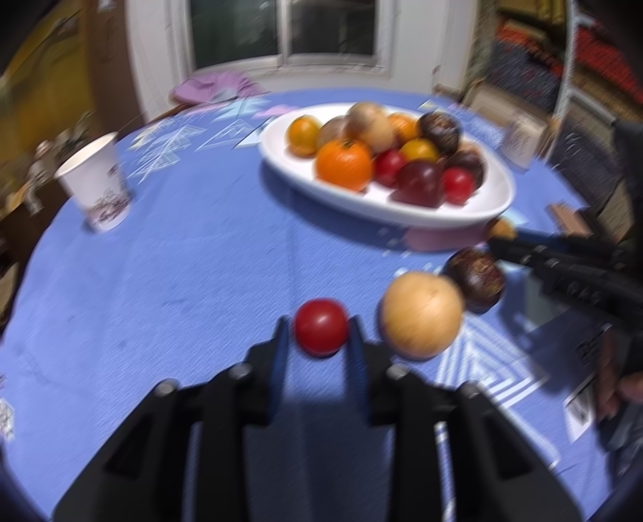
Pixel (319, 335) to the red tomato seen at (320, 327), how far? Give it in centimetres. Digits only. 0.4
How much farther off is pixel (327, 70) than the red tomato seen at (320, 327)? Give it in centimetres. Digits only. 90.9
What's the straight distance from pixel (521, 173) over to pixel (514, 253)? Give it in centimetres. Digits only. 28.2
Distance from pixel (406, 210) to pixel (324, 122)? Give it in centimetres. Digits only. 21.1
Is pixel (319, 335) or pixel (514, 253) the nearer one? pixel (319, 335)
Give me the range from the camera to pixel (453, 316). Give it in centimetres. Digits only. 10.4
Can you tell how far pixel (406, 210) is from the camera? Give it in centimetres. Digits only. 13.4
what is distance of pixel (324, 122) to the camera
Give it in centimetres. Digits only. 27.6
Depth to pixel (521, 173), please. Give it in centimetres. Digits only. 27.8
